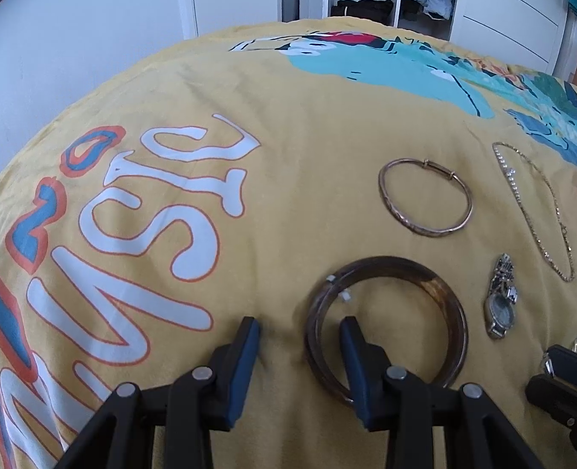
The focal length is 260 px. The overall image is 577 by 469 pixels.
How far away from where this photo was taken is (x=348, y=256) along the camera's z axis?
0.13m

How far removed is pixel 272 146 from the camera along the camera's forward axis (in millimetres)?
181

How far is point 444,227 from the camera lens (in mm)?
142

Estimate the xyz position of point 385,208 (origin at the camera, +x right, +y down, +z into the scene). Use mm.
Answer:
(58, -16, 150)

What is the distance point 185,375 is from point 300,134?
0.18 meters

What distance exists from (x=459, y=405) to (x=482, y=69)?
2.807 feet

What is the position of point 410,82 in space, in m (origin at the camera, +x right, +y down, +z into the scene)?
(0.160, -0.209, 0.283)

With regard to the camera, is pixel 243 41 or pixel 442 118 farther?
pixel 243 41

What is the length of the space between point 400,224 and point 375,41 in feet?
1.75

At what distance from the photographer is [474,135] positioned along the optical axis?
0.20 m

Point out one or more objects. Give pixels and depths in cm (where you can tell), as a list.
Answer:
- bangle (389, 322)
- yellow printed bedspread (260, 96): 23.6 cm

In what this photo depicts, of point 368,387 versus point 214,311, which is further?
point 214,311

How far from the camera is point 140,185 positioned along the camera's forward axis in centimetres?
15.5

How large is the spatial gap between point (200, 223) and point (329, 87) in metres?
0.21

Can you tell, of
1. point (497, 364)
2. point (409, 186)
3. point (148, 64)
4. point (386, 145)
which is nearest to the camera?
point (497, 364)

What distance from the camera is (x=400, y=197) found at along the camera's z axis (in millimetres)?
157

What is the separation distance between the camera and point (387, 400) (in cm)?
6.2

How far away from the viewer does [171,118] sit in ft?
0.70
